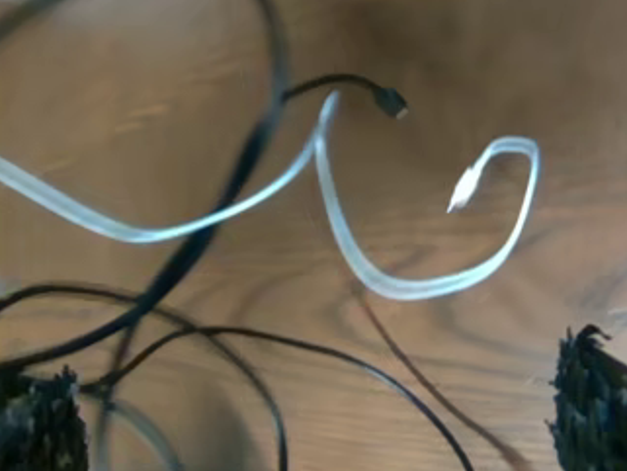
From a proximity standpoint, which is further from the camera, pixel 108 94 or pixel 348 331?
pixel 108 94

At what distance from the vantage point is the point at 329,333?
48.8cm

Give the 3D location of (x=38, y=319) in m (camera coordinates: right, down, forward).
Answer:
(-0.372, 0.113, 0.855)

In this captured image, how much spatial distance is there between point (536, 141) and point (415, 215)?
9.6cm

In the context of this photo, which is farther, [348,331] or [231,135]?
[231,135]

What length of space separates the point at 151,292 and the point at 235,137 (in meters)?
0.200

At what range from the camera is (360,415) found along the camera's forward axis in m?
0.468

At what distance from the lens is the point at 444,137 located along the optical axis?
41.7cm

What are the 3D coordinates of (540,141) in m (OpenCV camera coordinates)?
(0.133, -0.055, 0.372)

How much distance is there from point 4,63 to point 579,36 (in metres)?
0.903

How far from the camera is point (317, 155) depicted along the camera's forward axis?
498 mm

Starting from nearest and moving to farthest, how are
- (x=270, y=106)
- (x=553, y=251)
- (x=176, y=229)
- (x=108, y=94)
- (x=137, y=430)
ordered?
(x=553, y=251), (x=270, y=106), (x=176, y=229), (x=137, y=430), (x=108, y=94)

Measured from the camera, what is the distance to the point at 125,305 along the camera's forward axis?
697 mm

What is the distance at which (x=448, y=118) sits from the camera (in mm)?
415

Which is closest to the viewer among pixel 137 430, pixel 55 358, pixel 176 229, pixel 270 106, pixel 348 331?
pixel 348 331

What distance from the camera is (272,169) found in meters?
0.533

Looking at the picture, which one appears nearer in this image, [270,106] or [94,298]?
[270,106]

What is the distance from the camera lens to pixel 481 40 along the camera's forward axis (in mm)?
397

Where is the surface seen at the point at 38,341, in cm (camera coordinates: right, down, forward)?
(-37.0, 14.1, 85.3)

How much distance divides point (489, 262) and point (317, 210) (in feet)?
0.495

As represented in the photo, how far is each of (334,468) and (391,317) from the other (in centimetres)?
12.7

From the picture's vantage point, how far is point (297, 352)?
0.511 meters

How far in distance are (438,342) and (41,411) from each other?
1.176 feet
